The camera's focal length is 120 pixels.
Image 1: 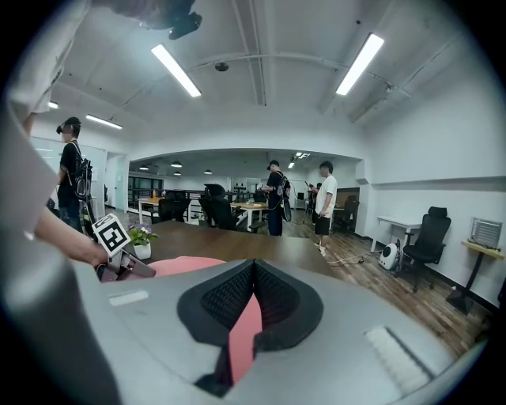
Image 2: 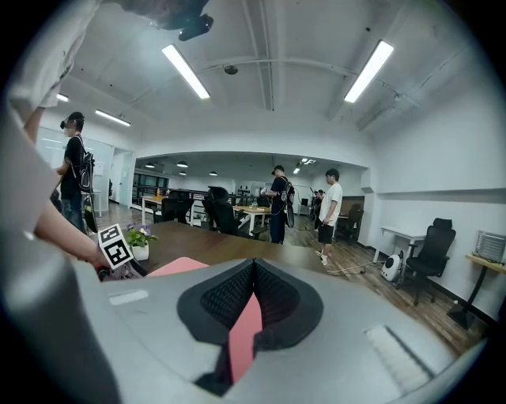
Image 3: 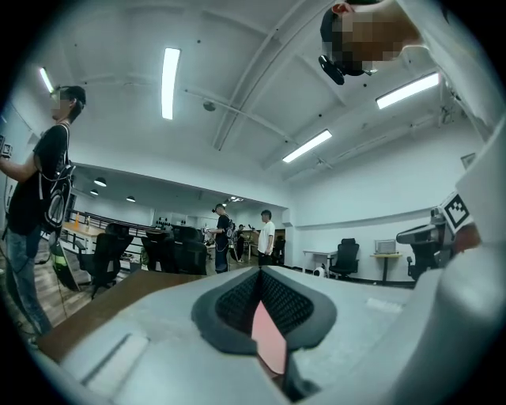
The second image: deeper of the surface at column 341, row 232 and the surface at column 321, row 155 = The surface at column 341, row 232.
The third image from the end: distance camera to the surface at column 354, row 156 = 2.31 m.
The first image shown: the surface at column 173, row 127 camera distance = 2.84 m.
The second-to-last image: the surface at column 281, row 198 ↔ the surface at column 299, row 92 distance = 2.34 m.
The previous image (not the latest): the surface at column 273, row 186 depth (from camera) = 2.17 m.
